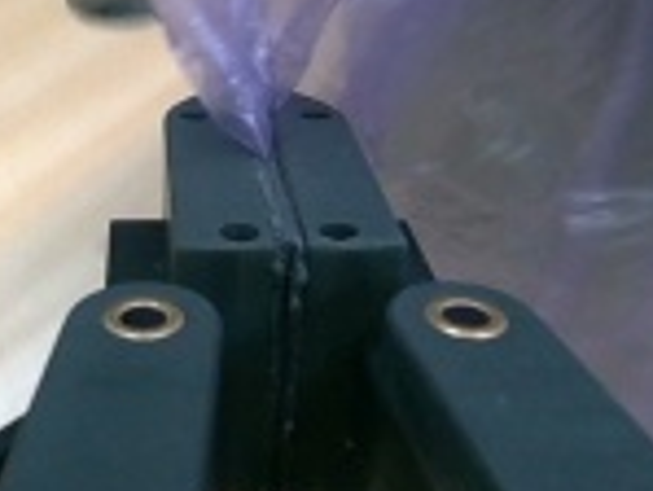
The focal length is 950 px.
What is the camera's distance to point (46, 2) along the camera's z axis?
40.2 centimetres

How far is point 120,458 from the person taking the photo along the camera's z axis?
0.061 meters

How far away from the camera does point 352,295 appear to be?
88mm

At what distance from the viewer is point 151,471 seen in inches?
2.39

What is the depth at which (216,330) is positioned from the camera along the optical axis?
0.076 meters

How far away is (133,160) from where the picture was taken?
1.111 feet

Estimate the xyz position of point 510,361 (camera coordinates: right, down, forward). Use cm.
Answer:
(1.3, 0.8, 7.5)

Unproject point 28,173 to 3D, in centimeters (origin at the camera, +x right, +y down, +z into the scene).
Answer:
(-10.6, -2.5, 32.7)

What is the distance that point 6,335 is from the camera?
0.279 meters

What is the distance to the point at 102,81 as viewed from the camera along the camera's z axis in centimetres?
36.9

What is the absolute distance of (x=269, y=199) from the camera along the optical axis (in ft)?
0.312

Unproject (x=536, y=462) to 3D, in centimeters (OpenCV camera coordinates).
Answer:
(1.3, 1.4, 6.5)

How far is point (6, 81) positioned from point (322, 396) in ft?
1.015
